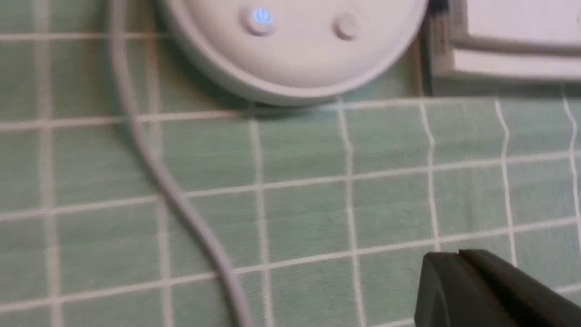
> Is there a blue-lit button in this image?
yes
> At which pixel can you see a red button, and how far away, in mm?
no red button in view
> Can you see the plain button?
yes
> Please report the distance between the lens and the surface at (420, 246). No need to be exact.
approximately 282 millimeters
